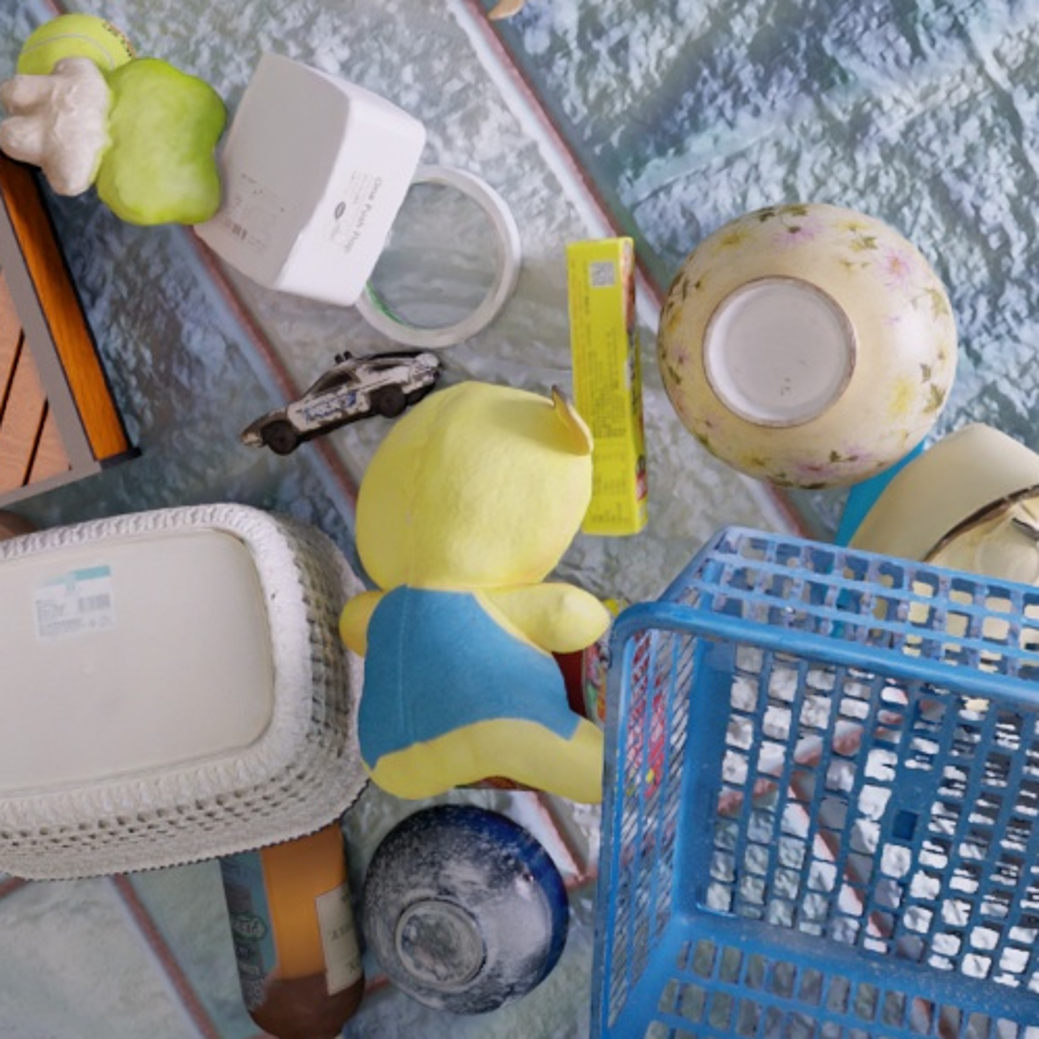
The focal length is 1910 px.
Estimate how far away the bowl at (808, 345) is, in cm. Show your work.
Edge pixels: (657, 348), (959, 348)
Physical size ~ 14.4 cm
Size in the image = 959 - 657 = 302 px
Distance from the camera = focal length * physical size / size in the image = 1910 * 14.4 / 302 = 91.1 cm
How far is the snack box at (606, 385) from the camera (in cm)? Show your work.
Edge pixels: (598, 238), (617, 536)
Physical size ~ 15.1 cm
Size in the image = sqrt((617 - 598)**2 + (536 - 238)**2) = 299 px
Distance from the camera = focal length * physical size / size in the image = 1910 * 15.1 / 299 = 96.5 cm
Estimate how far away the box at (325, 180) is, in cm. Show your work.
Edge pixels: (354, 83), (269, 289)
Physical size ~ 11.5 cm
Size in the image = sqrt((354 - 269)**2 + (289 - 83)**2) = 223 px
Distance from the camera = focal length * physical size / size in the image = 1910 * 11.5 / 223 = 98.5 cm
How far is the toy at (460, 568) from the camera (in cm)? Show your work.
Edge pixels: (478, 381), (465, 787)
Physical size ~ 19.6 cm
Size in the image = sqrt((478 - 465)**2 + (787 - 381)**2) = 406 px
Distance from the camera = focal length * physical size / size in the image = 1910 * 19.6 / 406 = 92.2 cm
